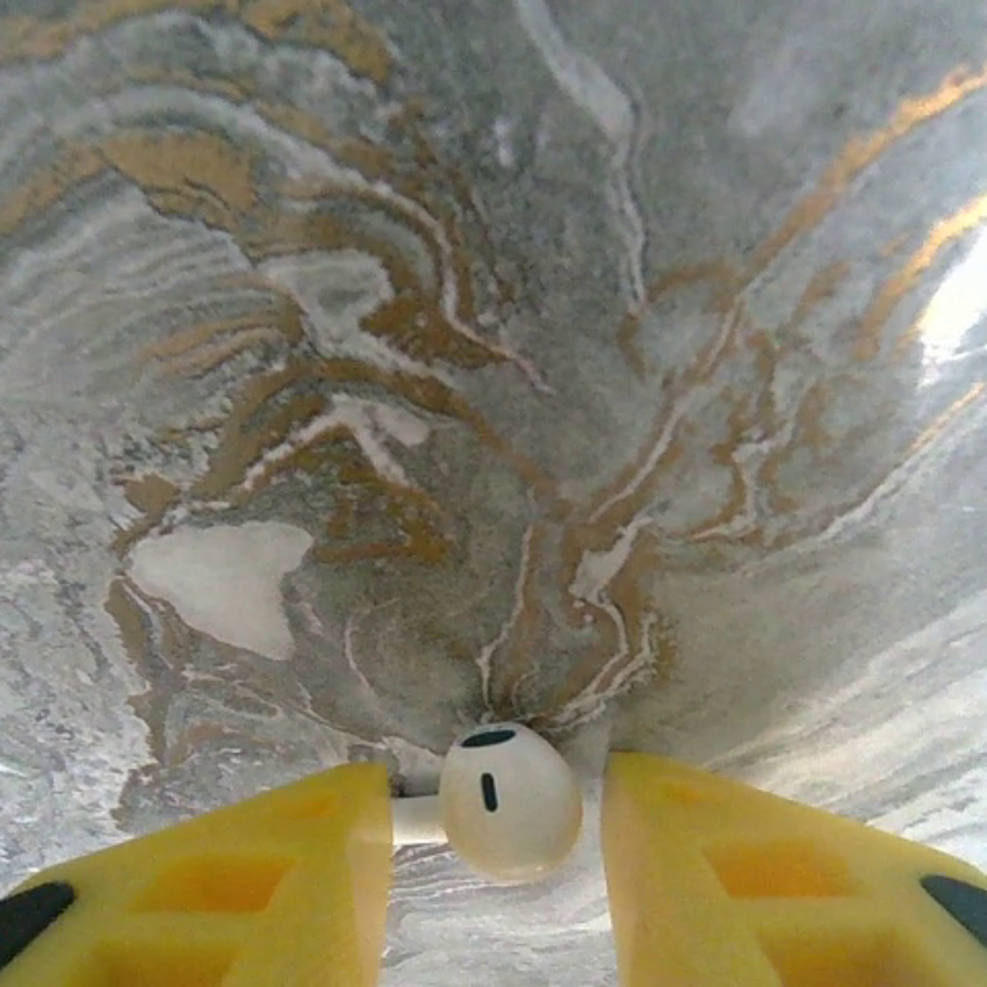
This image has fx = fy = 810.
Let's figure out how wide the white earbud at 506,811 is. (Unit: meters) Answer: 0.016 m
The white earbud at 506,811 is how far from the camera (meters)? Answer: 0.083 m
